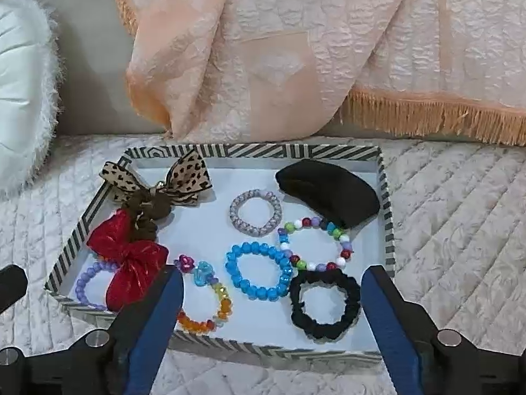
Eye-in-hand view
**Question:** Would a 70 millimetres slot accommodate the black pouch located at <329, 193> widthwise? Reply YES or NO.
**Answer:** YES

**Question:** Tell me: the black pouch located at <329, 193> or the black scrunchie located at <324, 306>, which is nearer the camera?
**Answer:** Comparing how far the black pouch located at <329, 193> and the black scrunchie located at <324, 306> are from the camera, the nearer is the black scrunchie.

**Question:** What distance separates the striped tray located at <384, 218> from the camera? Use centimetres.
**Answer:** The camera sees the striped tray located at <384, 218> at a depth of 30.3 centimetres.

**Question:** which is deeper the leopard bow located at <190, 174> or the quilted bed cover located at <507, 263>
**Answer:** Between the leopard bow located at <190, 174> and the quilted bed cover located at <507, 263>, the greater distance from the camera belongs to the leopard bow.

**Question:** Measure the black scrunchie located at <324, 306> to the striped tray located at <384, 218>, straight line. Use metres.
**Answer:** The black scrunchie located at <324, 306> and the striped tray located at <384, 218> sit about 0.101 metres from each other.

